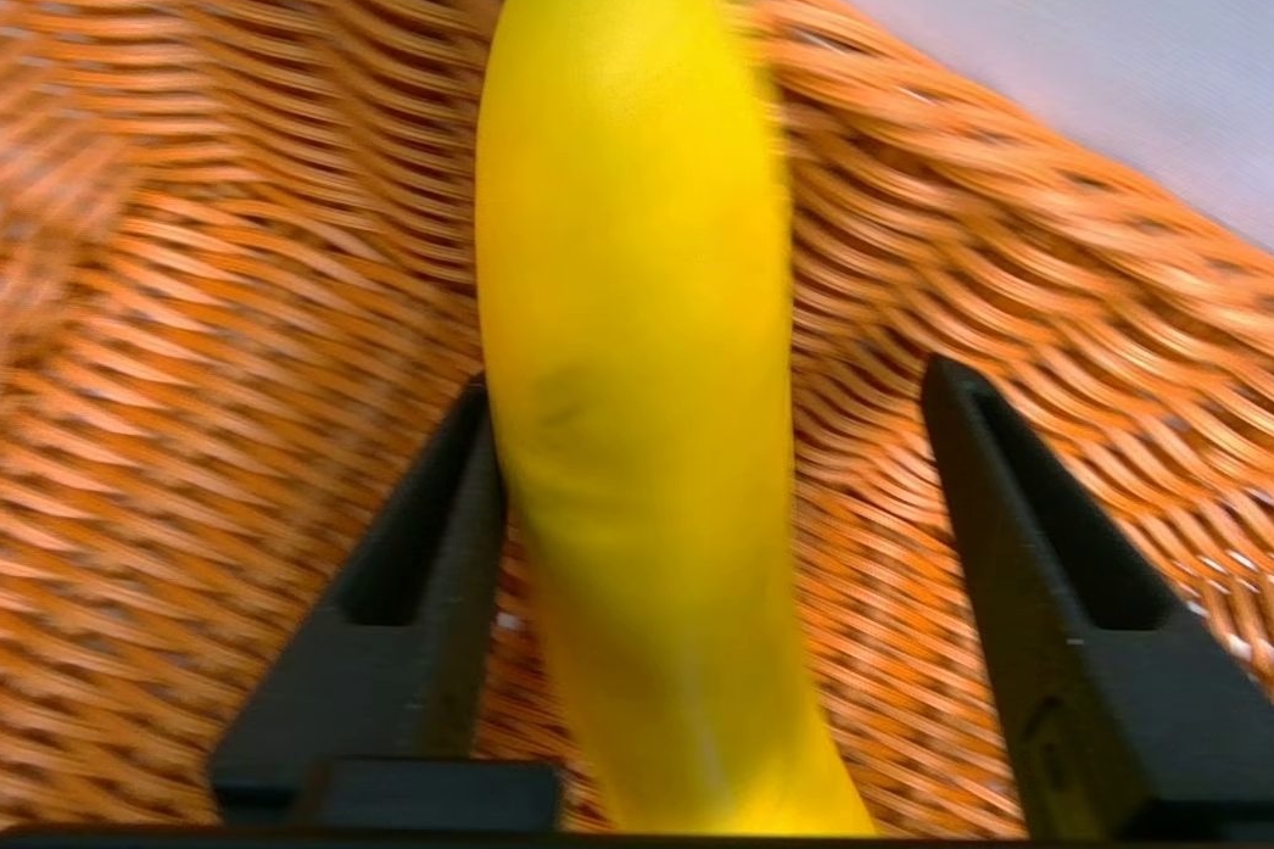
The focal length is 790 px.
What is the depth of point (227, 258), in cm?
15.6
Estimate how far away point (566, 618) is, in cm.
11.1
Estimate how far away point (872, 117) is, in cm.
10.0
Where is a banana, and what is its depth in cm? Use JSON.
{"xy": [633, 339], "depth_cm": 8.9}
